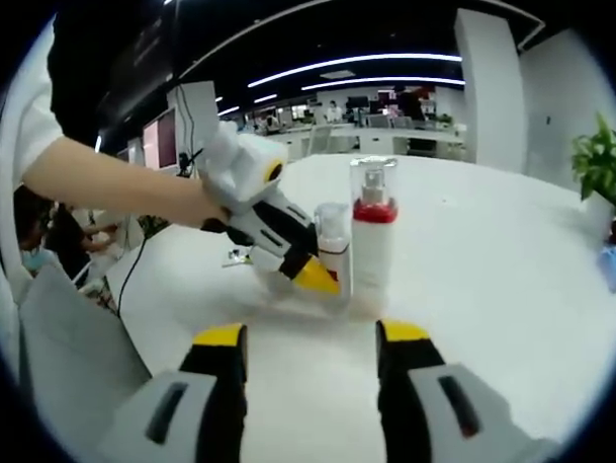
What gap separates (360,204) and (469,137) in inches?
115.00

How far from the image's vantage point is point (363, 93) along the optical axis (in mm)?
4689

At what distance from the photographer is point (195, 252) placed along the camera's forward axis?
398 millimetres

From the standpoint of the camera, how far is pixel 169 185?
0.642ft

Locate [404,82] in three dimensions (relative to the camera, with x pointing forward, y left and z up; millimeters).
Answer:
(4230, -2567, 4004)

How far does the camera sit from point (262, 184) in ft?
0.64

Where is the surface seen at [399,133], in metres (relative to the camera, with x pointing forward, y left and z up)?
(2.229, -1.111, 1.203)

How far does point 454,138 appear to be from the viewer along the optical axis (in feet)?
6.26

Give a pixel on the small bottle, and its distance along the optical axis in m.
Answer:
(332, 236), 0.195 m

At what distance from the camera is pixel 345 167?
32.47 inches

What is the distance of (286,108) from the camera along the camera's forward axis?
16.010 ft

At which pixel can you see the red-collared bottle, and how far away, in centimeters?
[372, 253], 18.0 centimeters

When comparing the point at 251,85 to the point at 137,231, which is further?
the point at 251,85

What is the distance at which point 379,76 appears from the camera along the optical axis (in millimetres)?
4327

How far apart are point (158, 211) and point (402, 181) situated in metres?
0.62

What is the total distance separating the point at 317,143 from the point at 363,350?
1995 millimetres

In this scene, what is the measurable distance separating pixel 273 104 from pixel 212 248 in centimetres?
557.0

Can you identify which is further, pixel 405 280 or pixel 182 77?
pixel 182 77

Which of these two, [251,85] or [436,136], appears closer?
[436,136]
